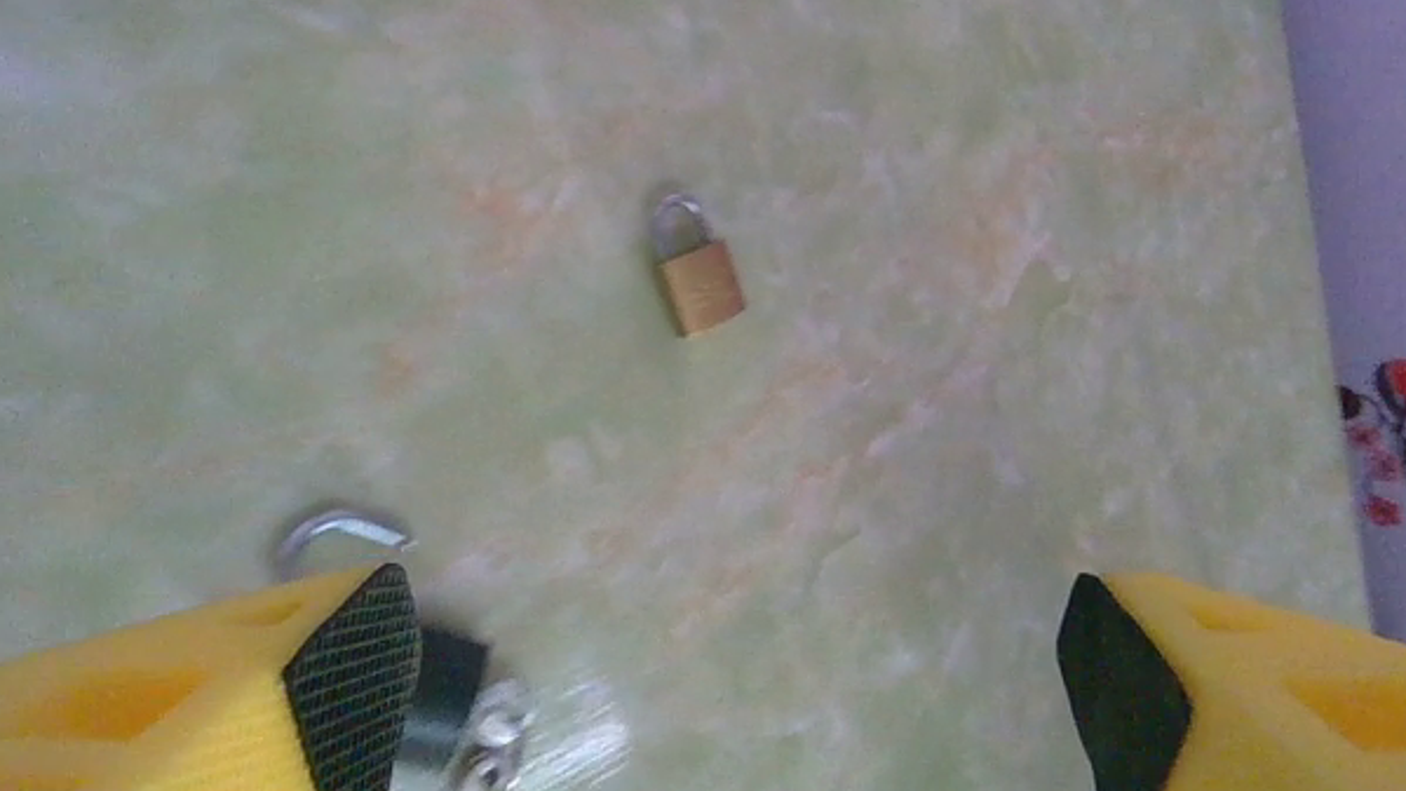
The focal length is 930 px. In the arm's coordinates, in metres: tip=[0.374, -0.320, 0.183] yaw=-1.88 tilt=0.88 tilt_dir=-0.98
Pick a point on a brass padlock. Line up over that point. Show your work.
Brass padlock: at (698, 273)
Spot straight below the gripper: (340, 459)
Error right in the image ≈ 0.099 m
Error up in the image ≈ 0.055 m
Image right, in the arm's axes = (cos(yaw), sin(yaw)) = (cos(-1.88), sin(-1.88)) = (-0.304, -0.953)
Image up, in the arm's axes = (-sin(yaw), cos(yaw)) = (0.953, -0.304)
Move = error right × image right + error up × image up = 0.099 × (-0.304, -0.953) + 0.055 × (0.953, -0.304) = (0.022, -0.111) m
New position = tip + move = (0.374, -0.320) + (0.022, -0.111) = (0.396, -0.431) m
Length of the move = √(0.022² + (-0.111)²) = 0.113 m
Lined up before the move (within 0.02 m)? 0.113 ≥ 0.02, so no
